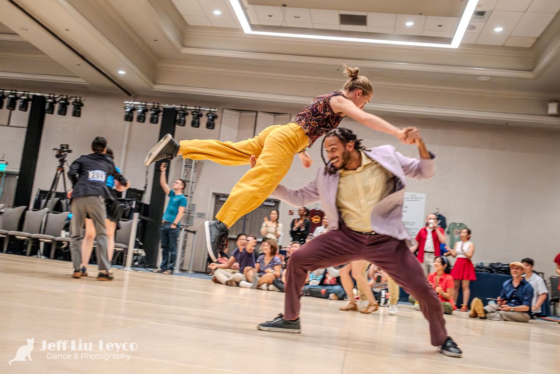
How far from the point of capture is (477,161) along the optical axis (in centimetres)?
1115

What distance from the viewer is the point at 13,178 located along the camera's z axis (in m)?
12.4

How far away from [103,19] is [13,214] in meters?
4.52

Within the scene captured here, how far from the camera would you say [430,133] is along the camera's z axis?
1134 centimetres

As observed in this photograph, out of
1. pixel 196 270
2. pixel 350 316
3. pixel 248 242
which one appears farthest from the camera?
pixel 196 270

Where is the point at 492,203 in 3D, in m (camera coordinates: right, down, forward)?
(4.90, 0.37, 10.95)

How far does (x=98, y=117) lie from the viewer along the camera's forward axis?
12273 mm

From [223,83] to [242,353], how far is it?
32.7ft

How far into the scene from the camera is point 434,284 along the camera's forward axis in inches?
297

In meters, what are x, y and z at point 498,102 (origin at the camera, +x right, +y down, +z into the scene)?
(4.87, -1.88, 10.59)

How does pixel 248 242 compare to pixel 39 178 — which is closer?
pixel 248 242

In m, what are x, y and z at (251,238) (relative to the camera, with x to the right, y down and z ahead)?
(-0.50, 0.90, 8.27)

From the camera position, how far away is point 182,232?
10016 mm

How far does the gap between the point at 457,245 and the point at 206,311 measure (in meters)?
6.61

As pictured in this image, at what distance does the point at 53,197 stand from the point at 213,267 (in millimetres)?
5182

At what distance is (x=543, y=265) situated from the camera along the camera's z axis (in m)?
10.6

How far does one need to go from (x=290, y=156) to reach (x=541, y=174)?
9828mm

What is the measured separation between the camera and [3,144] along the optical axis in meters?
12.5

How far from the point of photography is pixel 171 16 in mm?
9359

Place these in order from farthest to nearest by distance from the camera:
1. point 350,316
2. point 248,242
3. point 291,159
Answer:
point 248,242 → point 350,316 → point 291,159

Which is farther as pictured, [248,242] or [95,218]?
[248,242]

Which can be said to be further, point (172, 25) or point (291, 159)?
point (172, 25)

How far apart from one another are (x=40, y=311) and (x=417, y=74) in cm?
941
